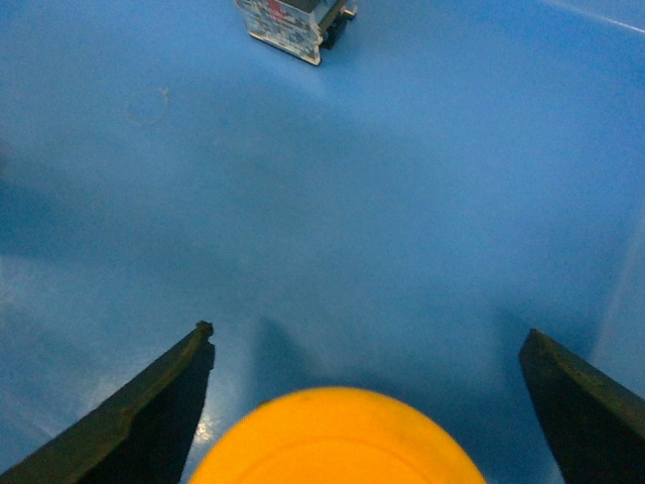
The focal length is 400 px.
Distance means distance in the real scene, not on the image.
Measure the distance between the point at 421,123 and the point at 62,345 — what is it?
13.3 centimetres

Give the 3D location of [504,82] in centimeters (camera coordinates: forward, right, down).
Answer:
(13.4, 5.9, -5.6)

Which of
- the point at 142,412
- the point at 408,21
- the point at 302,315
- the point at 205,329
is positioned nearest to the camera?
the point at 142,412

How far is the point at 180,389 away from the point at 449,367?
0.229ft

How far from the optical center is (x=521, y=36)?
5.46 inches

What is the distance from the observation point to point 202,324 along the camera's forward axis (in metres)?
0.10

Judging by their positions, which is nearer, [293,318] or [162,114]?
[293,318]

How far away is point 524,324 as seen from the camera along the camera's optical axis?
113mm

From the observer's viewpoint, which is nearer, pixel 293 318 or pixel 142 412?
pixel 142 412

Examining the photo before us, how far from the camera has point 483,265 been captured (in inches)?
4.66

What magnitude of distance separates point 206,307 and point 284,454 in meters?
0.07

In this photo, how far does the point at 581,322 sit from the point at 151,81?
6.45 inches

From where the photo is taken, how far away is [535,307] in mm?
114

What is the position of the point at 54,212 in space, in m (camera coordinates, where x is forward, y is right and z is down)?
(0.138, -0.093, -0.013)

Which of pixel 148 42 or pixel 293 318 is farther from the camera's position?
pixel 148 42

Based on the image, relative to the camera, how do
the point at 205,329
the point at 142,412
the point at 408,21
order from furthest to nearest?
the point at 408,21 → the point at 205,329 → the point at 142,412

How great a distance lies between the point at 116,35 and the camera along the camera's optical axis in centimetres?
15.9

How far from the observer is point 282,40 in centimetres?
14.0

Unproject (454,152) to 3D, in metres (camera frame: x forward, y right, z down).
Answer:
(0.129, 0.040, -0.031)

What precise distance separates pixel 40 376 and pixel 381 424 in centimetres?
11.0

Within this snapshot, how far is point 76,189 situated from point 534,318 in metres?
0.15

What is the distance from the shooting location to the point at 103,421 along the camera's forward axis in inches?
2.62

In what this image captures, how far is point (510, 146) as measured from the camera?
128mm
